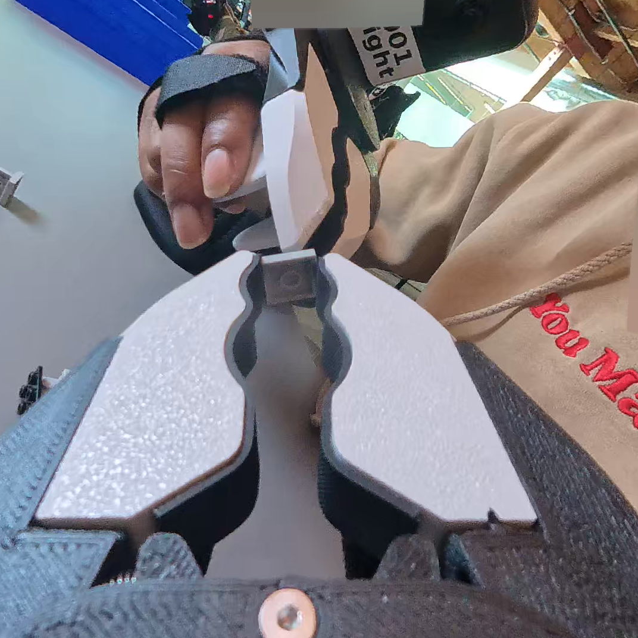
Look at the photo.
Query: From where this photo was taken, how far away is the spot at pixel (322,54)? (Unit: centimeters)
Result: around 19.3 centimeters
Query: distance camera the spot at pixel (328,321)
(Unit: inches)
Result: around 4.0 inches
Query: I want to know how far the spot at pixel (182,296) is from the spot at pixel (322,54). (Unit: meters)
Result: around 0.141 meters
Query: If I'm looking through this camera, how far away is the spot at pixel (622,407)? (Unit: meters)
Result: around 0.220 meters
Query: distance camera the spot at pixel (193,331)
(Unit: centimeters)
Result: around 9.5 centimeters
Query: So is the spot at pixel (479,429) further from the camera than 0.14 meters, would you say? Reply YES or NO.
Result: NO
